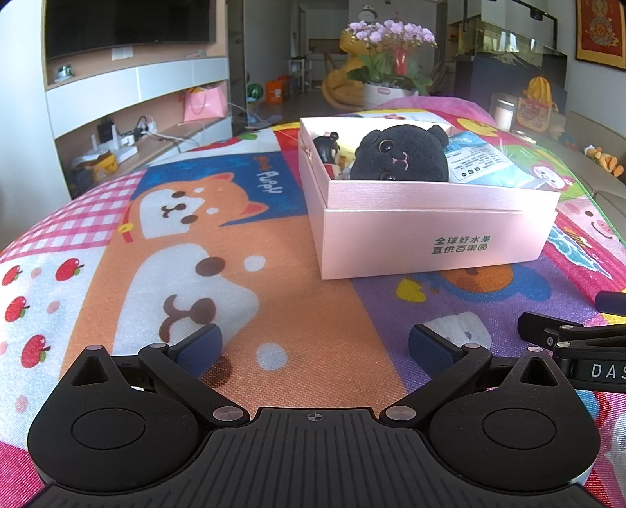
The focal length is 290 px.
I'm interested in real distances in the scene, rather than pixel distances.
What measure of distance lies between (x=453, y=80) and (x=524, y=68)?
726 millimetres

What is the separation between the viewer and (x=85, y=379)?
0.066m

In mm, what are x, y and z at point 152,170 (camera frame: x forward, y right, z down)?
(343, -221, -120)

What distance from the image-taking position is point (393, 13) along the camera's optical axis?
3618 millimetres

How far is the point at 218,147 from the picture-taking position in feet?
1.309

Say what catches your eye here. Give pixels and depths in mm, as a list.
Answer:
- mat (294, 313): 168 mm
- box (430, 231): 171 mm

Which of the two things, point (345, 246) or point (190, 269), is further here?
point (190, 269)

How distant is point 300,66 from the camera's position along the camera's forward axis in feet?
15.090

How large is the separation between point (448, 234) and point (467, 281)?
42 millimetres

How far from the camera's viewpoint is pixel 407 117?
0.564 m

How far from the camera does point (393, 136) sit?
0.170m

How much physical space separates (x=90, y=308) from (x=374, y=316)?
0.637 feet

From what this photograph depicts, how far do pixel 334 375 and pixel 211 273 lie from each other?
11.1cm

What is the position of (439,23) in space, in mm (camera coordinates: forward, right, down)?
(3383, 2106, -3955)

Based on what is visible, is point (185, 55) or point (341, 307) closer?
point (341, 307)

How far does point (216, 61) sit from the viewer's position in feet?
5.606

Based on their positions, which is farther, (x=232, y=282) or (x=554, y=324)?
(x=232, y=282)

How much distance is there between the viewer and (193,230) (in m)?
0.237
